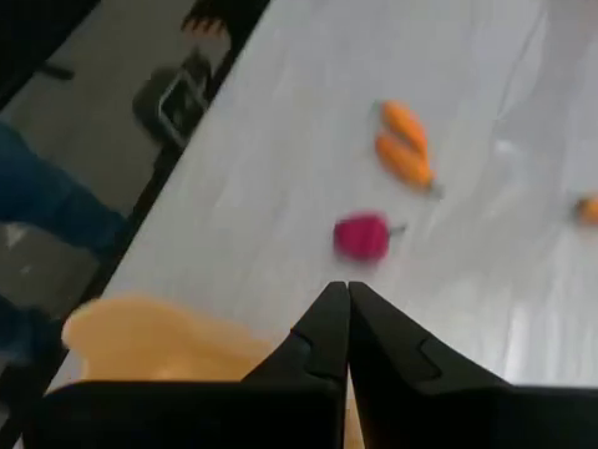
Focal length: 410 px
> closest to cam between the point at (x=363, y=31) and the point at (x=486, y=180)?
The point at (x=486, y=180).
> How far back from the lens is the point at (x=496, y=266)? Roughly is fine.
10 inches.
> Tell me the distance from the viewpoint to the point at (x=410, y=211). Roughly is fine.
11 inches.
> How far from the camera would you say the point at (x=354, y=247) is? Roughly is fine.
10 inches.
